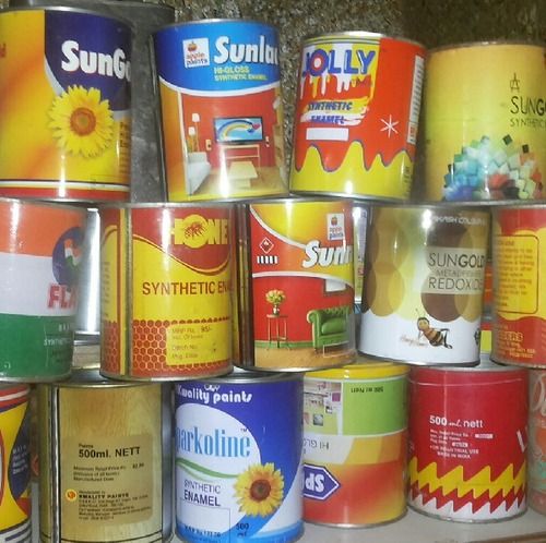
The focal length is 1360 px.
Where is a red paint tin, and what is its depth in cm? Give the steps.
Position in the image: (467, 442)
Edge pixels: (467, 521), (469, 369)
Apparent size = sqrt((469 - 467)^2 + (521 - 369)^2) = 152 px
Real size ≈ 10.9 cm
Depth = focal length * real size / apparent size = 1360 * 10.9 / 152 = 97.5 cm
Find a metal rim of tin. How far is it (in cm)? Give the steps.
Position in the image: (165, 205)
Edge pixels: (98, 207), (233, 203)
Apparent size = sqrt((233 - 98)^2 + (207 - 203)^2) = 135 px
Real size ≈ 8.7 cm
Depth = focal length * real size / apparent size = 1360 * 8.7 / 135 = 87.6 cm
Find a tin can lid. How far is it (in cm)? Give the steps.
Position in the image: (361, 371)
Edge pixels: (305, 375), (408, 367)
Apparent size = sqrt((408 - 305)^2 + (375 - 367)^2) = 103 px
Real size ≈ 7.3 cm
Depth = focal length * real size / apparent size = 1360 * 7.3 / 103 = 96.4 cm
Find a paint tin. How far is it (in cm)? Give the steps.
Position in the image: (220, 109)
Edge pixels: (211, 20), (228, 196)
Apparent size = sqrt((228 - 211)^2 + (196 - 20)^2) = 177 px
Real size ≈ 12.3 cm
Depth = focal length * real size / apparent size = 1360 * 12.3 / 177 = 94.5 cm
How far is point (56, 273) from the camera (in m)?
0.873
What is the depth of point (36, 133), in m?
0.889
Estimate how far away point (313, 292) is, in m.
0.907
